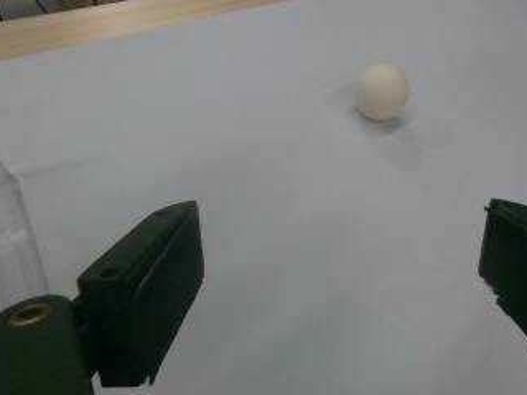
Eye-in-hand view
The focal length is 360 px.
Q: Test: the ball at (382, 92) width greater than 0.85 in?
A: yes
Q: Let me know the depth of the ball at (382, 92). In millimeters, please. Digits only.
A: 247
